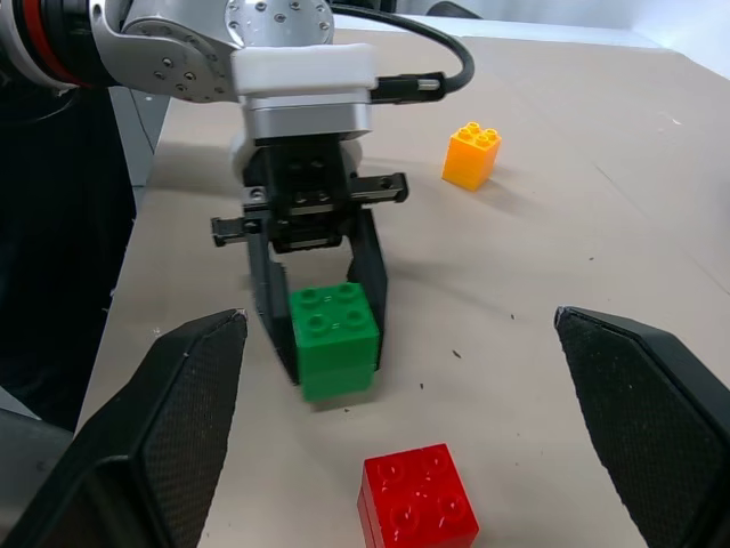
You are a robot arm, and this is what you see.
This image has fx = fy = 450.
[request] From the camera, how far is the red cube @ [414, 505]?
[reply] 14.1 centimetres or so.
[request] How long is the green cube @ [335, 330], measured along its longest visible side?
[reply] It measures roughly 4.6 centimetres.
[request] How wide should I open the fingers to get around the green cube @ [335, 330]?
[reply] Looks like 3.2 centimetres.
